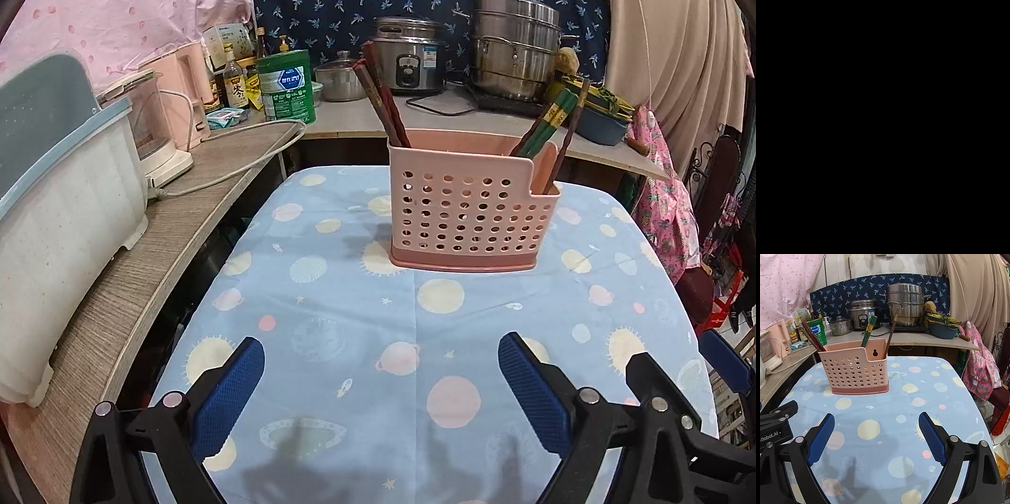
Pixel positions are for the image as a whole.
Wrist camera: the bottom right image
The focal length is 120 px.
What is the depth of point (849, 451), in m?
0.216
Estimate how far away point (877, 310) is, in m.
0.823
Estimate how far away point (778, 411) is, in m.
0.092
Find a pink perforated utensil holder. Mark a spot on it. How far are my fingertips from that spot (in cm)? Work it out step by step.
Where the fingertips would meet: at (878, 416), depth ≈ 12.9 cm
Pink perforated utensil holder: at (855, 371), depth ≈ 31.2 cm
Ahead = object depth - fingertip depth = 31.2 - 12.9 = 18.3 cm
Right of the fingertips ≈ -5.9 cm
Down from the fingertips ≈ -6.8 cm
Distance = √(ahead² + right² + down²) = √(18.3² + (-5.9)² + (-6.8)²) = 20.4 cm
